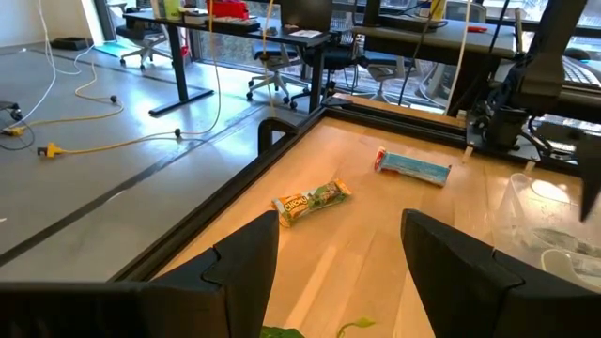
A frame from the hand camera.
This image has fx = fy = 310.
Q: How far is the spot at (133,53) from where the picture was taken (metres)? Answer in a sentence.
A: The camera sees the spot at (133,53) at a depth of 3.76 meters.
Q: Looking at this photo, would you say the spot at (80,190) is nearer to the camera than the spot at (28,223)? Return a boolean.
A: False
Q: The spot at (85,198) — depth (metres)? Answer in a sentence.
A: From where the picture was taken, the spot at (85,198) is about 1.70 meters away.
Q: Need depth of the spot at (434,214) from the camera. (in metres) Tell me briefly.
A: The spot at (434,214) sits 0.44 meters from the camera.
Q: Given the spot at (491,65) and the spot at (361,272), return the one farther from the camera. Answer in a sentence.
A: Between the spot at (491,65) and the spot at (361,272), the more distant from the lens is the spot at (491,65).
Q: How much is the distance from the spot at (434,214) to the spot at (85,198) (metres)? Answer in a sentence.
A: Measured point to point, the spot at (434,214) and the spot at (85,198) are 1.90 meters apart.
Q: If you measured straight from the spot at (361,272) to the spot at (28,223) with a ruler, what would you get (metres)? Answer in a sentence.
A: The segment joining the spot at (361,272) and the spot at (28,223) has a length of 1.87 meters.
